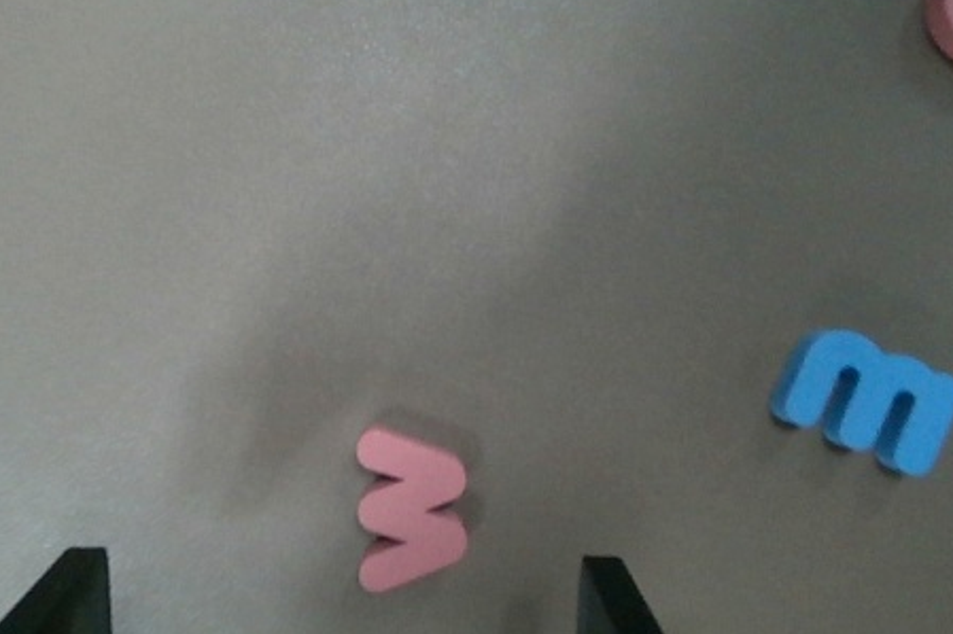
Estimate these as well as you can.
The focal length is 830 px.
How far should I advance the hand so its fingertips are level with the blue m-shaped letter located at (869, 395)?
2.2 cm
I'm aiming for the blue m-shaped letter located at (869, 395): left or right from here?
right
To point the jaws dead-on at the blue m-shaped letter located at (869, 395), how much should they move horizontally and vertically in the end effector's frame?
right 11.6 cm and up 3.6 cm
